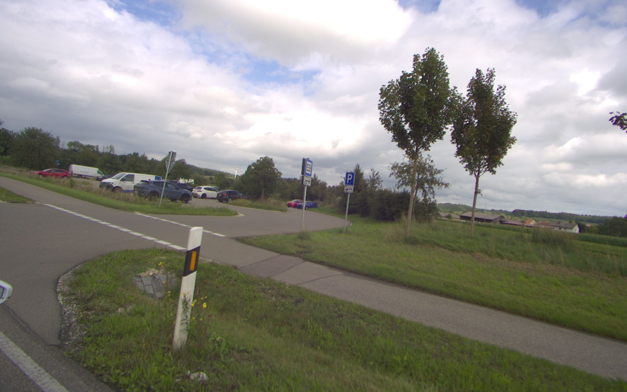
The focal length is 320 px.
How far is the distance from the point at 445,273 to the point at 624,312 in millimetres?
3504

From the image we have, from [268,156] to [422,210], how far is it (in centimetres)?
1929

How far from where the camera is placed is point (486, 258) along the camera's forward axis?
1041 centimetres

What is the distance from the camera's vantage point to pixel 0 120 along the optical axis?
49.7 meters

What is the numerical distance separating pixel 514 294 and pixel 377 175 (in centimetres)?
2672

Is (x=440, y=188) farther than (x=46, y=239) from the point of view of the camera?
Yes

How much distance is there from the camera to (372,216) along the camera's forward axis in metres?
30.4

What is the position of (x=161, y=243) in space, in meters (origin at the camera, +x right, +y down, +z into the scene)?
(-3.98, 0.97, 8.35)

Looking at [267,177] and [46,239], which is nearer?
[46,239]

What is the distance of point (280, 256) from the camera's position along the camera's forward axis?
9.01 metres

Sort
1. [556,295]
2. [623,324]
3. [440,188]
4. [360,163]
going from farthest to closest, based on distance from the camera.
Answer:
[360,163] > [440,188] > [556,295] > [623,324]

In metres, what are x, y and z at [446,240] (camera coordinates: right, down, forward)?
(5.28, 1.39, 12.94)

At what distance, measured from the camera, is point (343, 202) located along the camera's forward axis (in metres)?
40.2

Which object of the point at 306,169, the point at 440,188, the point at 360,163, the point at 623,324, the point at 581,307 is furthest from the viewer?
the point at 360,163

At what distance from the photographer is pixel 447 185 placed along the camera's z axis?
2167cm

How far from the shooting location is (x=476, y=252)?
1084 cm

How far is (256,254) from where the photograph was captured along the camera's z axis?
8889 millimetres

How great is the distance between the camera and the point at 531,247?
11.1m

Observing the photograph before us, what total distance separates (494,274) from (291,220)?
14.3 m

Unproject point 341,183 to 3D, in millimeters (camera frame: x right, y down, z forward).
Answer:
(3305, -2613, 40057)

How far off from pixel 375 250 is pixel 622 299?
19.2 ft

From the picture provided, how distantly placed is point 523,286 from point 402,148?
6391 millimetres

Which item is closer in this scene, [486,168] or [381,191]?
[486,168]
